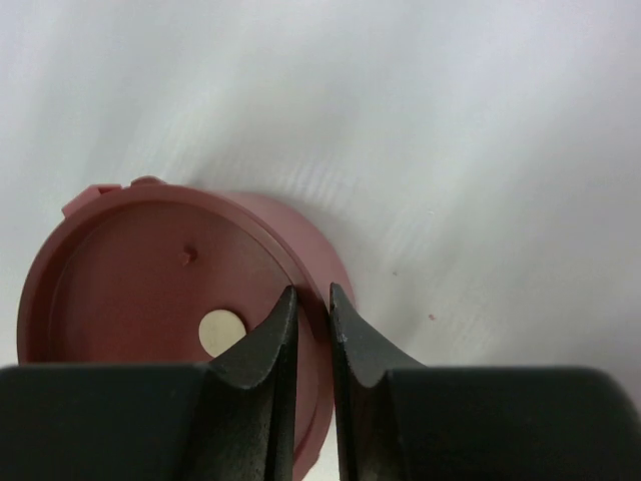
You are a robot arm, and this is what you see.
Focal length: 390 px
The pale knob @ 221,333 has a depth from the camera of 0.16 meters.
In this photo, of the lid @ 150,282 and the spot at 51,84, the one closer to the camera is the lid @ 150,282.
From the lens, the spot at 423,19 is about 0.19 meters away.
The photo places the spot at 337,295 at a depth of 0.13 meters.
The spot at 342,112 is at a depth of 0.20 meters.
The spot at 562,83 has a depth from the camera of 0.18 meters.
